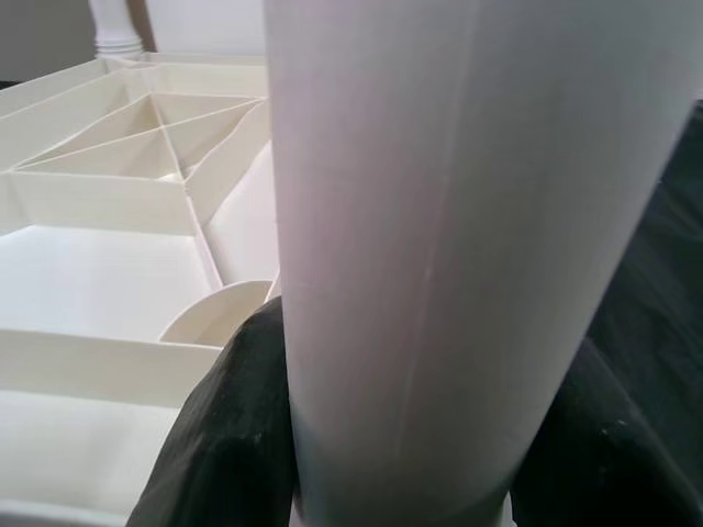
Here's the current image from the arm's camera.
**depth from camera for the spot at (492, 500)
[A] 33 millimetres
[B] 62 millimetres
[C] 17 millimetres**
B

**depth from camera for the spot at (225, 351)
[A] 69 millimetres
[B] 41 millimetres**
A

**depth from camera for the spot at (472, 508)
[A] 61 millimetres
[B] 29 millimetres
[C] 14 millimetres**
A

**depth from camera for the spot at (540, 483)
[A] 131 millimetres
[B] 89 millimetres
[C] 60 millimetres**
C

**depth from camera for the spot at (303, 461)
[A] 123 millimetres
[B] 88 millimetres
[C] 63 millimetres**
C

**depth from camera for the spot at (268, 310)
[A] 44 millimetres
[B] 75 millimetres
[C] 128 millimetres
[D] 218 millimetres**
B

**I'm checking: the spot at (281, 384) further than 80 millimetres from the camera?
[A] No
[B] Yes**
A

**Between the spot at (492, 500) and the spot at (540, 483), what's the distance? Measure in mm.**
7 millimetres

